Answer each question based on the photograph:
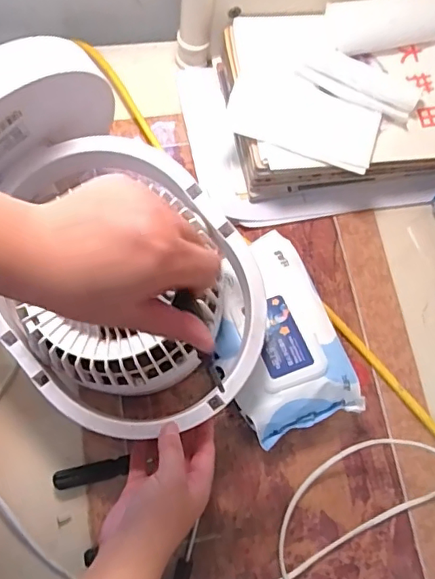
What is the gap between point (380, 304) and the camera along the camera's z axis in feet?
1.92

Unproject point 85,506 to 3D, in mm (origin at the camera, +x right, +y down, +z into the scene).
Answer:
(-125, 206, 477)

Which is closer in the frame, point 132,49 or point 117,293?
point 117,293

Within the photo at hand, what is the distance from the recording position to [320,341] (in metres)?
0.50

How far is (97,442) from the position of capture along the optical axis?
49.7 centimetres

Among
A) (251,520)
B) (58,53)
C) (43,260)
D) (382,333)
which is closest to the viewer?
(43,260)

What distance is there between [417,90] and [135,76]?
1.092 feet

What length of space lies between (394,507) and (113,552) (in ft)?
0.94

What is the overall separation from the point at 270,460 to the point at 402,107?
15.63 inches

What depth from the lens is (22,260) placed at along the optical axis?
10.44 inches

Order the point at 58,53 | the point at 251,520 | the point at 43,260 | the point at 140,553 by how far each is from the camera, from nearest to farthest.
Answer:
the point at 43,260 → the point at 140,553 → the point at 58,53 → the point at 251,520

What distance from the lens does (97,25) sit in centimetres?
69.3

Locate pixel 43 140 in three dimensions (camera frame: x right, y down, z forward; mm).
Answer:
(-154, -128, 467)

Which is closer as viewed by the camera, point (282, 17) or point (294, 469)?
point (294, 469)

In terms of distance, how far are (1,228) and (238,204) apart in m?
0.37

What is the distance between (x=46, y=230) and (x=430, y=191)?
1.614 feet

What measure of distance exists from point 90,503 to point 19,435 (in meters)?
0.10

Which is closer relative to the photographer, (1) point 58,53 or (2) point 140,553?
(2) point 140,553

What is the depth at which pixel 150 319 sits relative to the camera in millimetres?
298

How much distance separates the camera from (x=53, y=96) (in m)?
0.43

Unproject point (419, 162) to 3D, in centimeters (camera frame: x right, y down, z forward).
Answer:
(21.0, -13.1, 60.8)

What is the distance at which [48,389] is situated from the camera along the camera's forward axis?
0.43m

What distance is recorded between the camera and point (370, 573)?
19.12 inches
